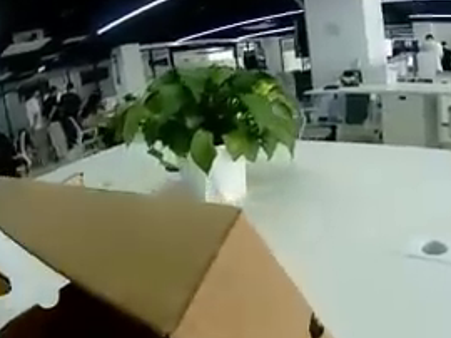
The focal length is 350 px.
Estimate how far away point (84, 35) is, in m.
4.97
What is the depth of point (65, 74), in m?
5.04
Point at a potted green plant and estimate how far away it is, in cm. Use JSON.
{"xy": [202, 121], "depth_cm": 63.0}
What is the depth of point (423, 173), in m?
0.78
